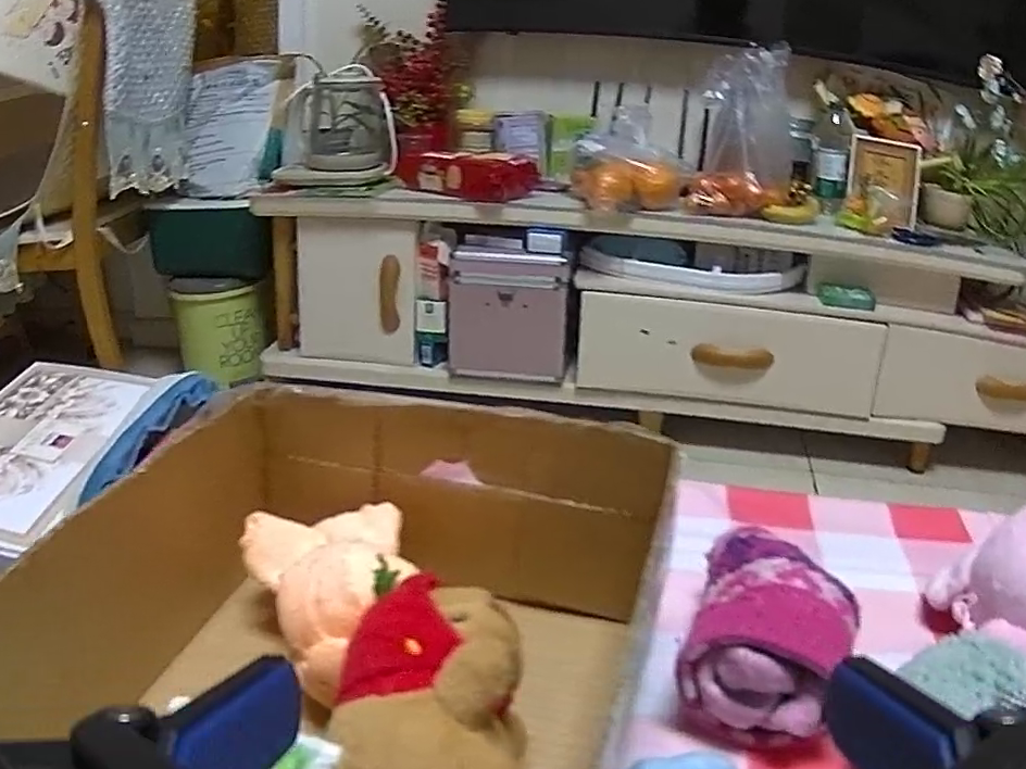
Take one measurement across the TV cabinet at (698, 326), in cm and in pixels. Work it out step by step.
Physical size ~ 34.3 cm
Edge pixels: (686, 414), (714, 218)
Size in pixels = sqrt((714 - 686)**2 + (414 - 218)**2) = 198 px
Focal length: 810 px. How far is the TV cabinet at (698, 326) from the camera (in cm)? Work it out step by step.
Depth = focal length * physical size / size in pixels = 810 * 34.3 / 198 = 140.3 cm
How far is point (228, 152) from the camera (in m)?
1.48
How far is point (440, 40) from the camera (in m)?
1.40
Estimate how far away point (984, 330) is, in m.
1.29
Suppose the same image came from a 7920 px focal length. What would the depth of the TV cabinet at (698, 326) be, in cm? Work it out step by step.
Depth = focal length * physical size / size in pixels = 7920 * 34.3 / 198 = 1372.0 cm
